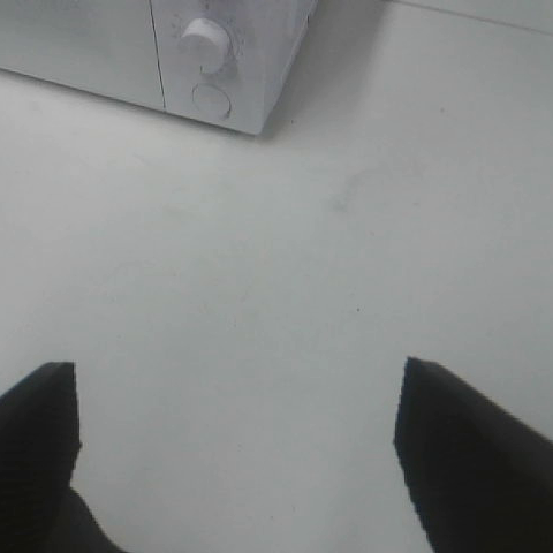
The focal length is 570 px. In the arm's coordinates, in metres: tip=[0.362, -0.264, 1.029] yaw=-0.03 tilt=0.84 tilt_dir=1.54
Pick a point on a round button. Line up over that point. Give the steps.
Round button: pixel (206, 40)
Going straight down, the gripper lands at: (223, 504)
Gap right in the image ~ -0.015 m
Gap up in the image ~ 0.307 m
Image right, in the arm's axes = (cos(yaw), sin(yaw)) = (cos(-0.03), sin(-0.03)) = (1.000, -0.030)
Image up, in the arm's axes = (-sin(yaw), cos(yaw)) = (0.030, 1.000)
Move = gap right * image right + gap up * image up = -0.015 * (1.000, -0.030) + 0.307 * (0.030, 1.000) = (-0.006, 0.307) m
Goal = tip + move = (0.362, -0.264) + (-0.006, 0.307) = (0.356, 0.043) m
Length of the move = sqrt((-0.006)**2 + 0.307**2) = 0.307 m
Already lined up (within 0.02 m)? 0.307 >= 0.02, so no
